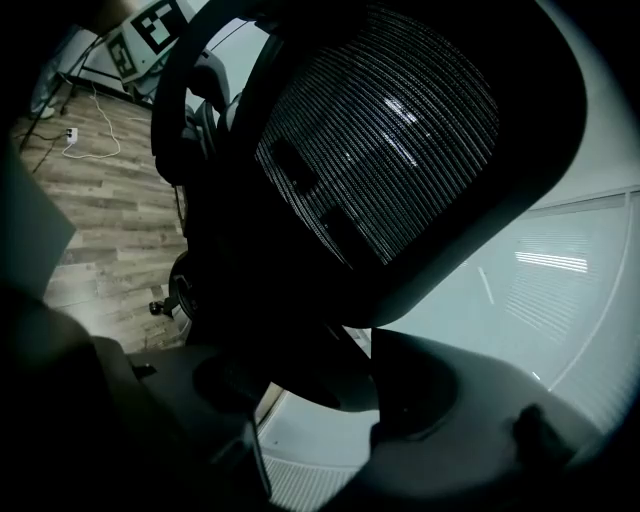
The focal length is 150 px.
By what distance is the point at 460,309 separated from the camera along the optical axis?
591 millimetres

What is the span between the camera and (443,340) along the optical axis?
19.97 inches
